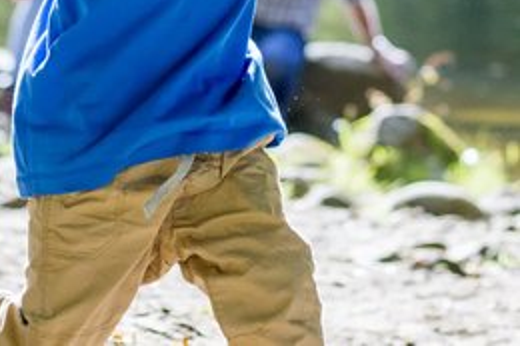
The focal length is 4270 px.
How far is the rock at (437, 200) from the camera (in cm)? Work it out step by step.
Edges: (387, 198), (487, 210)
Real size: about 29.3 cm
Size in the image = sqrt((487 - 387)^2 + (210 - 198)^2) = 101 px
Distance = focal length * real size / size in the image = 4270 * 29.3 / 101 = 1238.7 cm
